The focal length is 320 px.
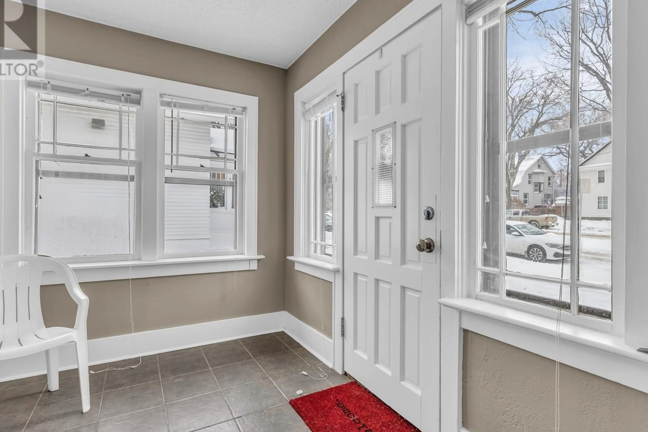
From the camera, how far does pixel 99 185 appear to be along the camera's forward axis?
256 centimetres

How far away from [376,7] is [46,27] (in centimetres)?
238

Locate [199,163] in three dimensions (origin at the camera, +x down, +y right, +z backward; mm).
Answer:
(-477, -1147, -2935)

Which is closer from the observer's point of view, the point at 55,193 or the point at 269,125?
the point at 55,193

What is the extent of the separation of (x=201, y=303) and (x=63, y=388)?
1064 mm

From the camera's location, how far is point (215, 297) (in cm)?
293

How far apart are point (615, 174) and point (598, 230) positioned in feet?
0.63

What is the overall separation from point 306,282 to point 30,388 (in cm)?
203

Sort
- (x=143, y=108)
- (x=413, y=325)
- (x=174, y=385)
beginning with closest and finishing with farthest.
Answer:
(x=413, y=325)
(x=174, y=385)
(x=143, y=108)

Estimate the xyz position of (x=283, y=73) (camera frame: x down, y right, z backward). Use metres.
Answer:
(-1.44, -0.42, -3.28)

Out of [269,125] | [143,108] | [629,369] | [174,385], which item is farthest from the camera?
[269,125]

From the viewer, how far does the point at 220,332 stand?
9.61 ft

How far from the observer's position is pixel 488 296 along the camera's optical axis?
1.46 meters

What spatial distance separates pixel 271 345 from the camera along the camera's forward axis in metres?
2.84

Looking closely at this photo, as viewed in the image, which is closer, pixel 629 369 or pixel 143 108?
pixel 629 369

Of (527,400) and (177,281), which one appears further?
(177,281)

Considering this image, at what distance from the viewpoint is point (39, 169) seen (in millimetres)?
2379

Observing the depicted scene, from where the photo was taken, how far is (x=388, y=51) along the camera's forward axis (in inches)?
76.5

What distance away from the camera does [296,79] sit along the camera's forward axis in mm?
3071

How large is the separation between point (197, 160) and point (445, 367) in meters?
2.54

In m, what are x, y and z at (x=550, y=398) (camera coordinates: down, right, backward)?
(0.66, 0.82, -1.19)

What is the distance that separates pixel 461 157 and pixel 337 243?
44.6 inches

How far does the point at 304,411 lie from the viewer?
1855mm
